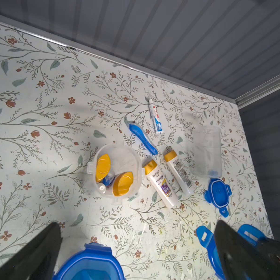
### How far must the arm move sideways so the gripper is aligned with the blue toothbrush at (143, 140)? Answer in inches.
It comes to 0.8 inches right.

### If the gripper were to line up with the small toothpaste tube at (155, 117), would it shift left or right?
For the small toothpaste tube at (155, 117), it's right.

### What advance is still needed to bring the fingertips level with the blue toothbrush at (143, 140)? Answer in inches.
About 12.3 inches.

### Range to the small toothpaste tube at (155, 117)? Answer in inches.
Somewhere near 18.0 inches.

